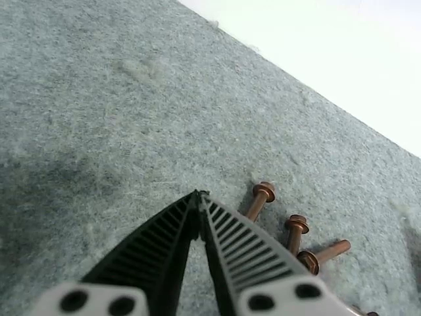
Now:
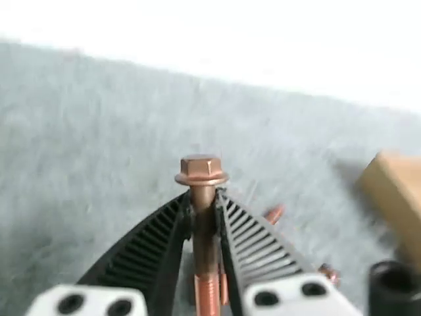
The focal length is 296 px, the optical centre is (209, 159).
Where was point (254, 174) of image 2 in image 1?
[332, 203]
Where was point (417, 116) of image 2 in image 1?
out of view
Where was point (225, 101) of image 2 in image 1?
[325, 124]
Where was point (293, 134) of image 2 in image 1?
[376, 182]
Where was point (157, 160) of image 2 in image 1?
[256, 150]
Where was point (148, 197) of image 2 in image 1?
[242, 179]
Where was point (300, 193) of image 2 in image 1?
[368, 239]
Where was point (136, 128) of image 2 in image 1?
[246, 113]
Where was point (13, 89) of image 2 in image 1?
[160, 34]
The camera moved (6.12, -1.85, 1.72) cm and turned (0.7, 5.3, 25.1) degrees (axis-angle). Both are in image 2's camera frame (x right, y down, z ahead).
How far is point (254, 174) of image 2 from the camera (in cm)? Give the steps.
Same point in image 1: (332, 203)
Lens distortion: small
Corrected for the turn = (332, 203) rotated by (-0.7, -5.3, -25.1) degrees = (309, 156)
Parallax in x = 309 - 254 = 55 px
Pixels from centre = 309 - 209 = 100 px
Depth = (focal length * move right - pixels from centre * move ahead) / parallax = (296 * 6.12 - 100 * 1.72) / 55 = (1811.52 - 172) / 55 = 1639.52 / 55 = 29.8 cm
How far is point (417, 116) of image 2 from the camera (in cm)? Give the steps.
Same point in image 1: out of view, so can't triangulate
Depth ~ 52.9 cm
